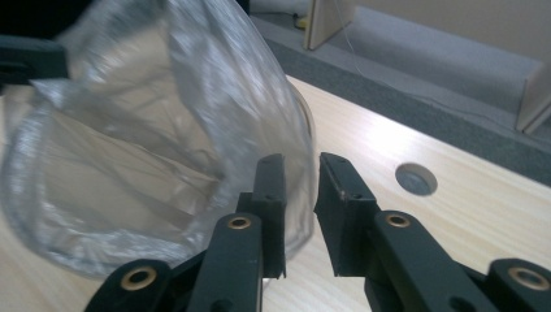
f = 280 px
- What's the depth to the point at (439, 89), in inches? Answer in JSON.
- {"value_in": 60.5}
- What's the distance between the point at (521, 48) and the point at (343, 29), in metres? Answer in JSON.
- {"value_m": 1.058}
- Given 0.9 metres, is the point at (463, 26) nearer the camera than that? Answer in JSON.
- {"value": false}
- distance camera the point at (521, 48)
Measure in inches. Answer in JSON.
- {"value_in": 45.0}
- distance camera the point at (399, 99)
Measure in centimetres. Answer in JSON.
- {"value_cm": 146.4}
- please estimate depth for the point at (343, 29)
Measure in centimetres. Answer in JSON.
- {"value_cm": 194.5}
